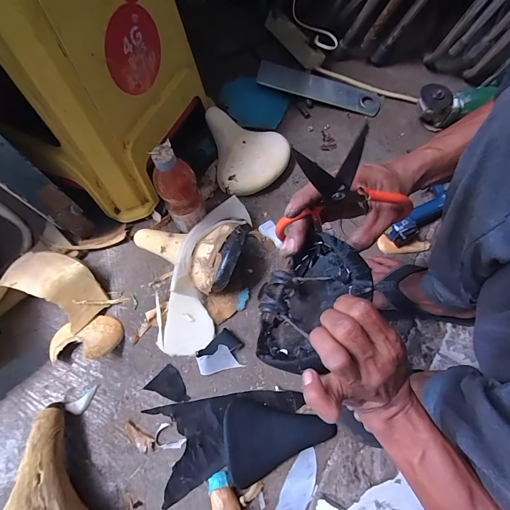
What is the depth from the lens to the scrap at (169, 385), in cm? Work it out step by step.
Edge pixels: (160, 370), (188, 399)
Actual size across the view: about 7.1 cm
Size in the image = sqrt((188 - 160)^2 + (399 - 370)^2) = 40 px
Focal length: about 320 px
Distance = focal length * actual size / size in the image = 320 * 7.1 / 40 = 56.8 cm
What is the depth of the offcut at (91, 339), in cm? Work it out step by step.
Edge pixels: (49, 349), (124, 331)
Actual size across the view: about 13.7 cm
Size in the image = sqrt((124 - 49)^2 + (349 - 331)^2) = 77 px
Distance = focal length * actual size / size in the image = 320 * 13.7 / 77 = 56.9 cm
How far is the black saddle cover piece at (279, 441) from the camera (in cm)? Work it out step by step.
Edge pixels: (223, 432), (337, 432)
Actual size across the view: about 18.2 cm
Size in the image = 337 - 223 = 114 px
Distance = focal length * actual size / size in the image = 320 * 18.2 / 114 = 51.1 cm
